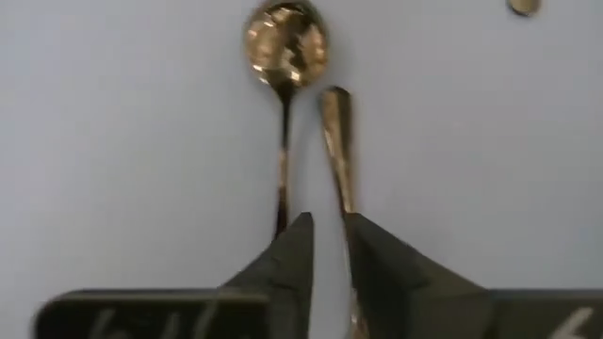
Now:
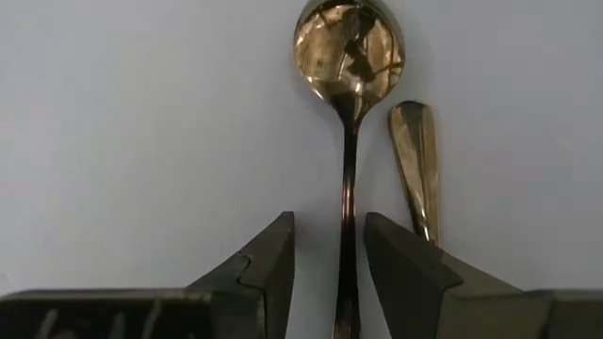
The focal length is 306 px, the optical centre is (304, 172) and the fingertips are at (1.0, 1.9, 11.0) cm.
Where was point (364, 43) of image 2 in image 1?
[300, 41]
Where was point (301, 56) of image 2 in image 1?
[250, 49]
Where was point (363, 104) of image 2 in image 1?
[296, 92]
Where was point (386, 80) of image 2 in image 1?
[317, 70]
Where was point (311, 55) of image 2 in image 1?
[259, 48]
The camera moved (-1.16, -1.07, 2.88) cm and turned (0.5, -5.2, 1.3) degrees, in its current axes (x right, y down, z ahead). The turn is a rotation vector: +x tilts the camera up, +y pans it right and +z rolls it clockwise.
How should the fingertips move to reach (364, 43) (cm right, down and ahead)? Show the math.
Same point in image 1: (300, 41)
Lens distortion: small
With the camera's turn undone = (300, 41) rotated by (-0.5, 5.2, -1.3) degrees = (325, 44)
Shift in x = 325 - 364 = -39 px
Pixels from centre = 325 - 304 = 21 px
Depth = (focal length * move right - pixels from centre * move ahead) / shift = (306 * (-1.16) - 21 * 2.88) / (-39) = (-354.96 - 60.48) / (-39) = -415.44 / (-39) = 10.7 cm
Right of the camera = (x - centre x) * depth / focal length = (364 - 304) * 10.7 / 306 = 2.1 cm
Down from the camera = (y - centre y) * depth / focal length = (43 - 172) * 10.7 / 306 = -4.5 cm
From the fingertips = (right, down, depth) - fingertips = (2.1, -4.5, 10.7) - (1.0, 1.9, 11.0) = (1.1, -6.4, -0.3) cm
Between the fingers? no
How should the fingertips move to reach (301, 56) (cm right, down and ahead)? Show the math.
Same point in image 1: (250, 49)
Lens distortion: small
With the camera's turn undone = (250, 49) rotated by (-0.5, 5.2, -1.3) degrees = (276, 54)
Shift in x = 276 - 301 = -25 px
Pixels from centre = 276 - 304 = -28 px
Depth = (focal length * move right - pixels from centre * move ahead) / shift = (306 * (-1.16) - (-28) * 2.88) / (-25) = (-354.96 - (-80.64)) / (-25) = -274.32 / (-25) = 11.0 cm
Right of the camera = (x - centre x) * depth / focal length = (301 - 304) * 11.0 / 306 = -0.1 cm
Down from the camera = (y - centre y) * depth / focal length = (56 - 172) * 11.0 / 306 = -4.2 cm
From the fingertips = (right, down, depth) - fingertips = (-0.1, -4.2, 11.0) - (1.0, 1.9, 11.0) = (-1.1, -6.1, 0.0) cm
Between the fingers? no
